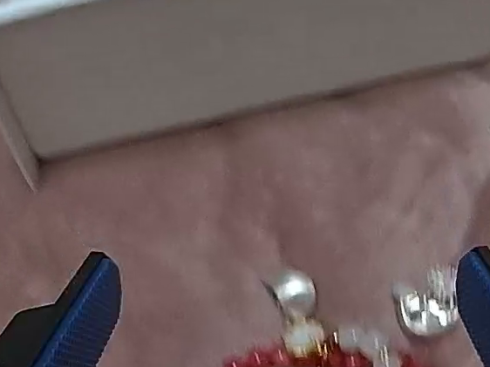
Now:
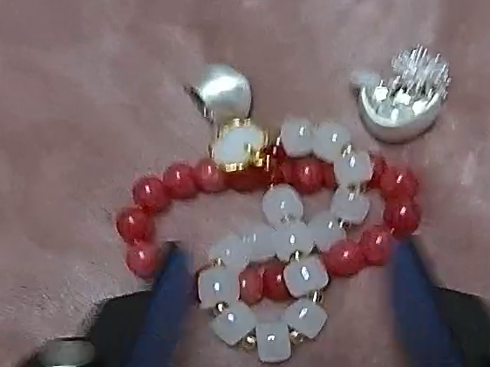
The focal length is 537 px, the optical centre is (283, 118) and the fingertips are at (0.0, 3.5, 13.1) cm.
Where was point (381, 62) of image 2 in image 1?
[417, 273]
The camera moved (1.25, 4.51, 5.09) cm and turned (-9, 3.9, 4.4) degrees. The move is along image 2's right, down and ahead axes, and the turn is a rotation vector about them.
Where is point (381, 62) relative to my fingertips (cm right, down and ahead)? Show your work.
In image 1: (417, 273)
Lens distortion: too large to triangulate
Estimated depth ≈ 17.5 cm
Right of the camera = (x − centre x) × depth / focal length = (381 − 283) × 17.5 / 537 = 3.2 cm
Down from the camera = (y − centre y) × depth / focal length = (62 − 118) × 17.5 / 537 = -1.8 cm
Offset = (right, down, depth) − fingertips = (3.2, -1.8, 17.5) − (0.0, 3.5, 13.1) = (3.2, -5.3, 4.4) cm
Would the fingertips close on that exact spot? no
